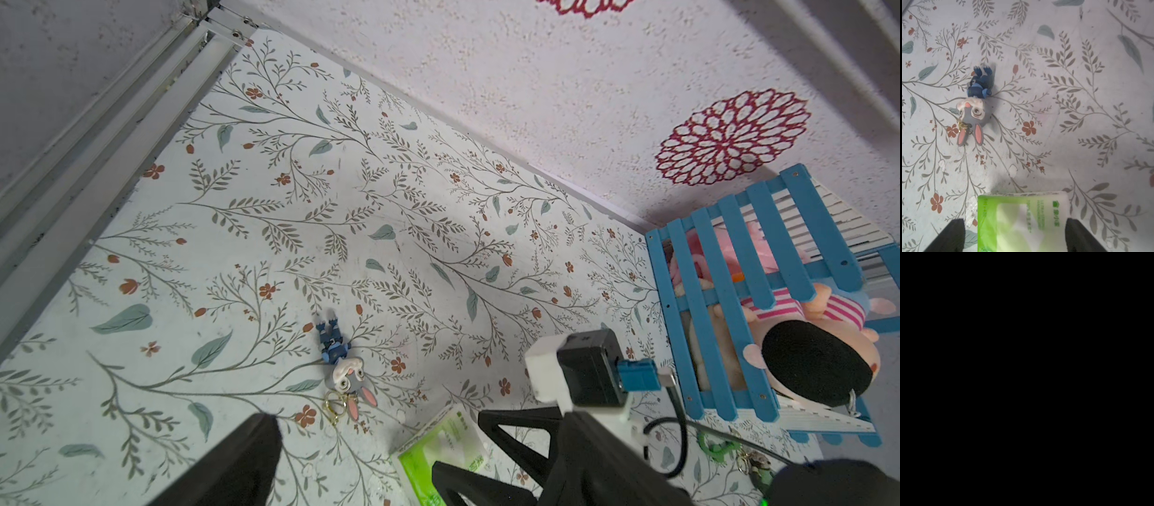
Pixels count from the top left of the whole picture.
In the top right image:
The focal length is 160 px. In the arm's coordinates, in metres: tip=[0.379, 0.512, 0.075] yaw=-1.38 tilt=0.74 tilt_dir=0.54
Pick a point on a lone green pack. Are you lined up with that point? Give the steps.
Lone green pack: at (1023, 233)
Going straight down, the gripper lands at: (1024, 220)
Offset right in the image ≈ -0.002 m
Offset up in the image ≈ -0.009 m
Image right, in the arm's axes = (cos(yaw), sin(yaw)) = (cos(-1.38), sin(-1.38)) = (0.190, -0.982)
Image up, in the arm's axes = (-sin(yaw), cos(yaw)) = (0.982, 0.190)
Move = offset right × image right + offset up × image up = -0.002 × (0.190, -0.982) + (-0.009) × (0.982, 0.190) = (-0.009, 0.000) m
New position = tip + move = (0.379, 0.512) + (-0.009, 0.000) = (0.370, 0.512) m
Distance to move = √((-0.009)² + 0.000²) = 0.009 m
Lined up (within 0.02 m)? 0.009 < 0.02, so yes
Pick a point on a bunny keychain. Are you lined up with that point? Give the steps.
Bunny keychain: at (973, 108)
Going straight down, the gripper lands at: (1024, 220)
Offset right in the image ≈ -0.047 m
Offset up in the image ≈ 0.087 m
Image right, in the arm's axes = (cos(yaw), sin(yaw)) = (cos(-1.38), sin(-1.38)) = (0.190, -0.982)
Image up, in the arm's axes = (-sin(yaw), cos(yaw)) = (0.982, 0.190)
Move = offset right × image right + offset up × image up = -0.047 × (0.190, -0.982) + 0.087 × (0.982, 0.190) = (0.077, 0.063) m
New position = tip + move = (0.379, 0.512) + (0.077, 0.063) = (0.456, 0.575) m
Distance to move = √(0.077² + 0.063²) = 0.099 m
Lined up (within 0.02 m)? 0.099 ≥ 0.02, so no
